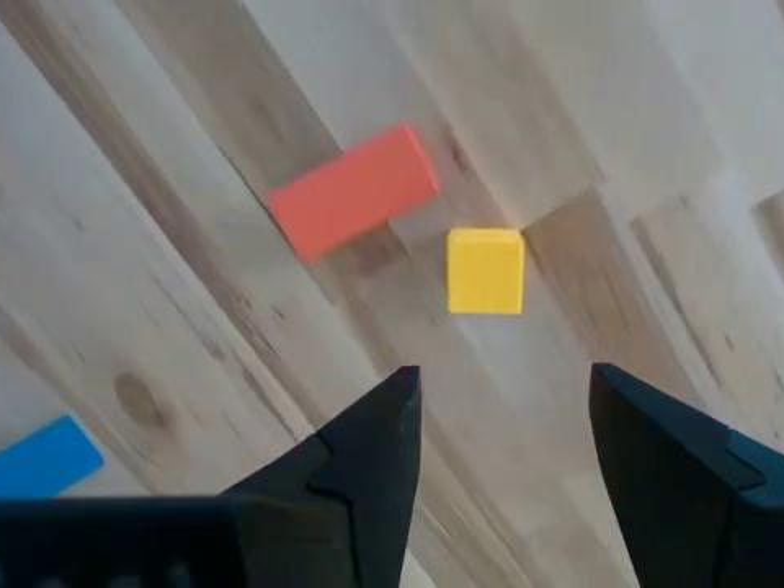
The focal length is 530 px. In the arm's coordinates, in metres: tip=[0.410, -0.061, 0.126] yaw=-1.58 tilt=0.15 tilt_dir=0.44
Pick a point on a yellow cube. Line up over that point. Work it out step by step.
Yellow cube: pixel (485, 268)
Where the gripper would land: (505, 285)
Offset right in the image ≈ -0.007 m
Offset up in the image ≈ 0.007 m
Image right, in the arm's axes = (cos(yaw), sin(yaw)) = (cos(-1.58), sin(-1.58)) = (-0.009, -1.000)
Image up, in the arm's axes = (-sin(yaw), cos(yaw)) = (1.000, -0.009)
Move = offset right × image right + offset up × image up = -0.007 × (-0.009, -1.000) + 0.007 × (1.000, -0.009) = (0.007, 0.007) m
New position = tip + move = (0.410, -0.061) + (0.007, 0.007) = (0.417, -0.054) m
Distance to move = √(0.007² + 0.007²) = 0.010 m
Lined up before moving (within 0.02 m)? 0.010 < 0.02, so yes
